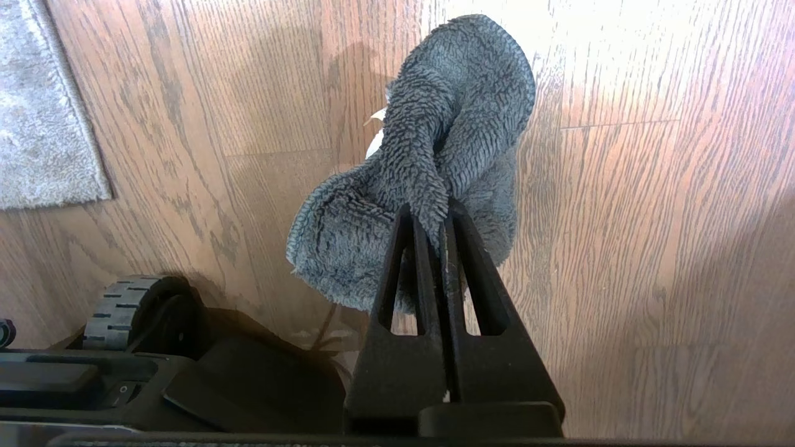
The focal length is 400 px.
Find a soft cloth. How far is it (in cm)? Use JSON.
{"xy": [51, 166], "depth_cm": 45.9}
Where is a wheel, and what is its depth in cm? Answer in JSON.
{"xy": [133, 295], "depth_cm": 44.6}
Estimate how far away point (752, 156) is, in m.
0.451
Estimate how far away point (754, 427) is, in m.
0.622
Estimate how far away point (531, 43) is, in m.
0.408
